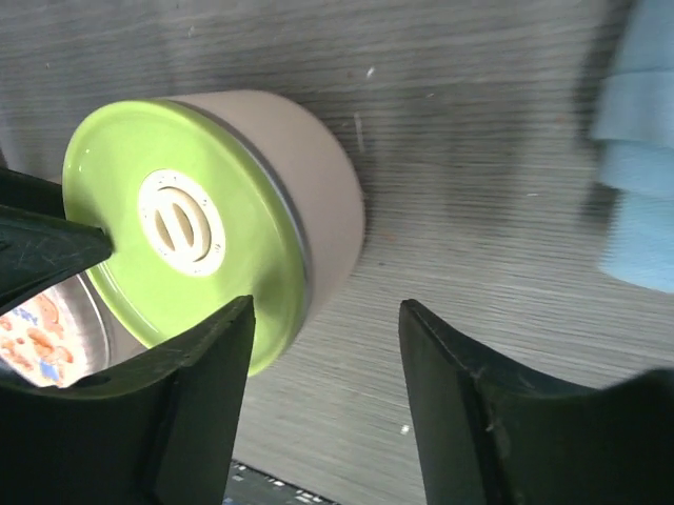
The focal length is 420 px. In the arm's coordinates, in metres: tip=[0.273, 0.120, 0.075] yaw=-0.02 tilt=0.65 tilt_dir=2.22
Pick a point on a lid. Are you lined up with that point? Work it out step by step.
Lid: at (197, 223)
Where the gripper would land, going straight down: (380, 251)
Error right in the picture: about -0.047 m
Error up in the picture: about 0.027 m
Picture right, in the arm's axes = (cos(yaw), sin(yaw)) = (cos(-0.02), sin(-0.02)) = (1.000, -0.020)
Picture up, in the arm's axes = (-sin(yaw), cos(yaw)) = (0.020, 1.000)
Move = error right * picture right + error up * picture up = -0.047 * (1.000, -0.020) + 0.027 * (0.020, 1.000) = (-0.046, 0.028) m
Goal = tip + move = (0.273, 0.120) + (-0.046, 0.028) = (0.227, 0.148) m
Length of the move = sqrt((-0.046)^2 + 0.028^2) = 0.054 m
Lined up (within 0.02 m)? 0.054 >= 0.02, so no
